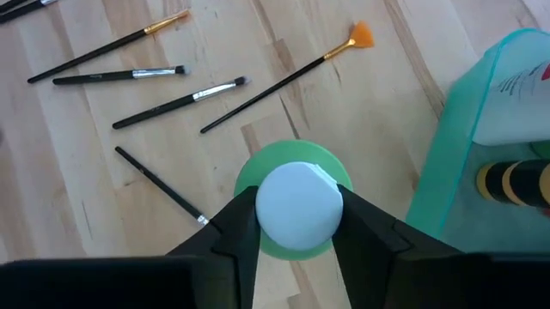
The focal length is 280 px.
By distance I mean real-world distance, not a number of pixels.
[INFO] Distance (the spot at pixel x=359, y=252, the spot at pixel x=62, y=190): 29.3 centimetres
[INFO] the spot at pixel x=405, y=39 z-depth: 24.9 centimetres
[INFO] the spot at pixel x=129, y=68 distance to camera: 26.6 centimetres
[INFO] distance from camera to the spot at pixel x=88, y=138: 26.4 centimetres
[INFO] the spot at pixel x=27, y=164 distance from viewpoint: 26.6 centimetres
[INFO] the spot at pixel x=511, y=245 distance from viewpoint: 22.9 centimetres
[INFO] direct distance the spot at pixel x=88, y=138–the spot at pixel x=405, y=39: 30.8 centimetres
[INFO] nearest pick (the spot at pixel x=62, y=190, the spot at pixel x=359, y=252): the spot at pixel x=359, y=252
